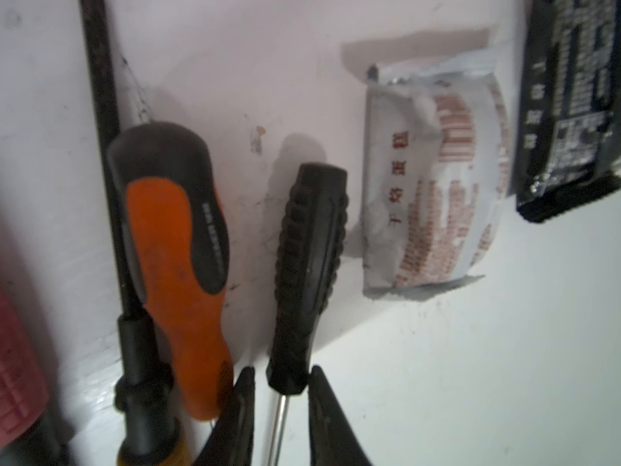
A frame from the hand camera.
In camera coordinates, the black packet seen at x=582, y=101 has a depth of 8.7 centimetres.
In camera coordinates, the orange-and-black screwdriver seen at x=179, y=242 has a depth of 5.9 centimetres.
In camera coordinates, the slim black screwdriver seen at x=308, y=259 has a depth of 7.5 centimetres.
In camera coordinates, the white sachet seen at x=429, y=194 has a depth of 7.7 centimetres.
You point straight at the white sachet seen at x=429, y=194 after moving 4.4 centimetres to the right and 6.2 centimetres up.
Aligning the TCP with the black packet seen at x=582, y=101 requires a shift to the right.
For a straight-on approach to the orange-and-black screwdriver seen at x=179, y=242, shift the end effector 2.2 centimetres to the left and 5.9 centimetres up.
